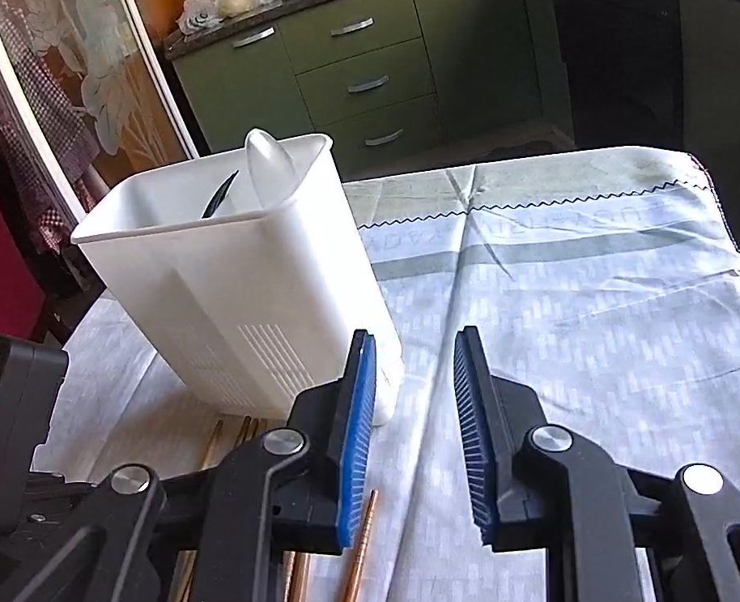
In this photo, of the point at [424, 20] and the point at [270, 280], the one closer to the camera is the point at [270, 280].
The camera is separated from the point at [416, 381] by 29.9 centimetres.
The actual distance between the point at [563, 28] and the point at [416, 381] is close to 138.5 centimetres.
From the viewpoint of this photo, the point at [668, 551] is 6.2 centimetres away.
